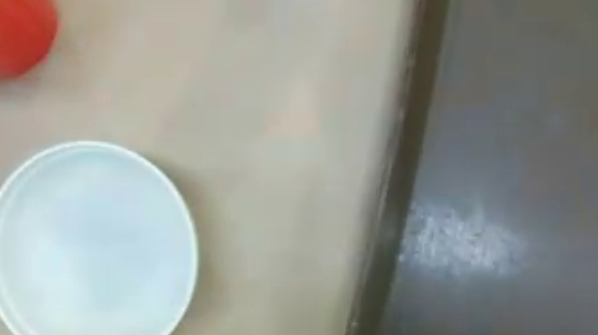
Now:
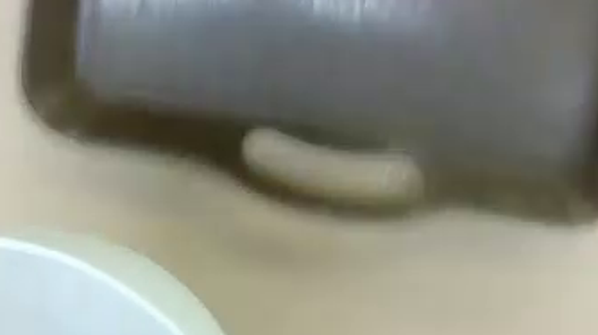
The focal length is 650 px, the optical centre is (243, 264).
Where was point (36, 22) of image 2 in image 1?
[363, 316]
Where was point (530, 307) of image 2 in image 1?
out of view
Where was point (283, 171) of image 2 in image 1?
out of view
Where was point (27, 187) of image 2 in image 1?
out of view
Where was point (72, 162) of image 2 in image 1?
out of view
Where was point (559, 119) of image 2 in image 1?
out of view
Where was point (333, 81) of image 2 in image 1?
out of view
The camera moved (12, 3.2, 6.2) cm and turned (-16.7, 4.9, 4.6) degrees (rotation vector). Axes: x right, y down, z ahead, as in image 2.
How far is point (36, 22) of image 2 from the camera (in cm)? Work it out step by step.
Same point in image 1: (363, 316)
Lens distortion: too large to triangulate
Depth ~ 25.9 cm
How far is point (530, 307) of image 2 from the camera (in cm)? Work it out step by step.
Same point in image 1: out of view, so can't triangulate
Depth ~ 33.1 cm
